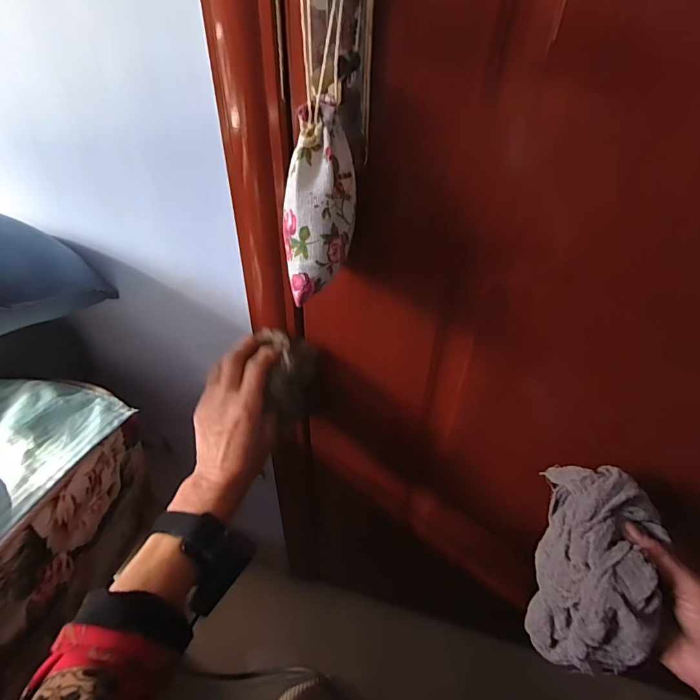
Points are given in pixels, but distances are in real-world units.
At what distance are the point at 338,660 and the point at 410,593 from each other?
0.195 metres

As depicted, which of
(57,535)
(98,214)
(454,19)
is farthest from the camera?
(98,214)

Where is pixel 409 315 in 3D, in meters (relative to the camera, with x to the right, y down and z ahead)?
(0.058, -0.034, 0.407)

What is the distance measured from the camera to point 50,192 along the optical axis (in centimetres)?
43.1

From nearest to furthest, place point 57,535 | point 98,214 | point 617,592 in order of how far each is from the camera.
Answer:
point 617,592 < point 57,535 < point 98,214

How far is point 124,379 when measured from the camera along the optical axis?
2.071ft

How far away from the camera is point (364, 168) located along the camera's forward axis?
0.329 meters

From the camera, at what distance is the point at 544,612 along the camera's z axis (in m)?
0.361

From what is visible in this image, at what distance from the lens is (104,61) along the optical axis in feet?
1.133

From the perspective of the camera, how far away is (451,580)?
0.899 metres

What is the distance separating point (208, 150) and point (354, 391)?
0.286 m

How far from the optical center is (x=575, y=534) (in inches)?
13.78

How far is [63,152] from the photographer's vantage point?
399mm

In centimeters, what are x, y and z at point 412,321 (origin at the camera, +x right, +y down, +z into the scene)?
(6.2, -2.8, 41.0)

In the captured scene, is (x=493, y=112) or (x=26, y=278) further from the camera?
(x=26, y=278)

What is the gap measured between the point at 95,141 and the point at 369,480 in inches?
19.80

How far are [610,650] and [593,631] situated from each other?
3.4cm

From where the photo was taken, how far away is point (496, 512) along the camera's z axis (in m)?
0.537

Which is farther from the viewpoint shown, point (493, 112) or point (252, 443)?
point (252, 443)

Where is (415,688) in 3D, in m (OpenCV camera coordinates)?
(0.132, 0.678, 0.836)

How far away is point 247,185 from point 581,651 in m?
0.480

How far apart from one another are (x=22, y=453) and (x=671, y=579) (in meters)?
0.581

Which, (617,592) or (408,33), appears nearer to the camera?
(408,33)
